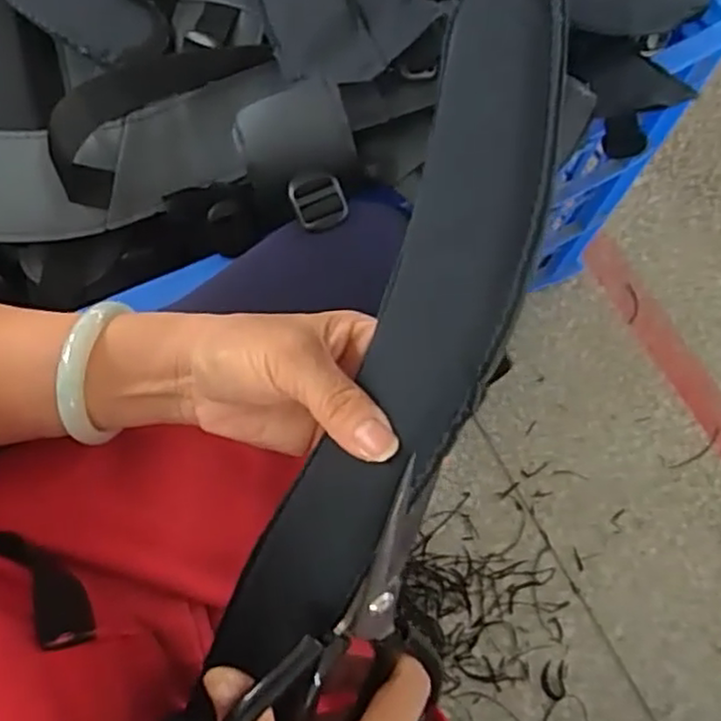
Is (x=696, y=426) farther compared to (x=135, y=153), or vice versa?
(x=696, y=426)

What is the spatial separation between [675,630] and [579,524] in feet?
0.494

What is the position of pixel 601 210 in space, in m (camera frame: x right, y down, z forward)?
(0.279, -0.174, 0.803)

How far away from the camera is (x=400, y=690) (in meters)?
0.296

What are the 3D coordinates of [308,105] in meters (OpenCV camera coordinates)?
(-0.031, -0.149, 0.405)

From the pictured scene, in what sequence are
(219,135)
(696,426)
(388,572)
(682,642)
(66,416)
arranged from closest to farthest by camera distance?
(388,572), (66,416), (219,135), (682,642), (696,426)

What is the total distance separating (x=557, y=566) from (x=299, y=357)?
0.632 meters

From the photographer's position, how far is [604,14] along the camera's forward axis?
20.52 inches

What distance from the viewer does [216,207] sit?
45.9 cm

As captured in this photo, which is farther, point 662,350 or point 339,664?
point 662,350

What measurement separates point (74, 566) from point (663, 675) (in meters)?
0.682

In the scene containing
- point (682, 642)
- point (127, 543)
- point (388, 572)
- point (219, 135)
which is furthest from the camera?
point (682, 642)

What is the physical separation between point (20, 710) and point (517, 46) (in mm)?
341

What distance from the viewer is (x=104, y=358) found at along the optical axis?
0.323m

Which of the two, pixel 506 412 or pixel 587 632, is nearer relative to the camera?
pixel 587 632

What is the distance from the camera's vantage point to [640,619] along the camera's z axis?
2.600 feet

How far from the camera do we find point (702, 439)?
87.6cm

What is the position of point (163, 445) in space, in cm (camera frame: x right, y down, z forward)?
(-10.8, 4.7, 38.0)

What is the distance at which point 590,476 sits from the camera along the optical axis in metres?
0.853

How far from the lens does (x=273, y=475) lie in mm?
397

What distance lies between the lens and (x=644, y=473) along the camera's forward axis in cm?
86.1

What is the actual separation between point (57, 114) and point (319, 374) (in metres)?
0.258

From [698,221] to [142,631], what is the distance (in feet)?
3.124
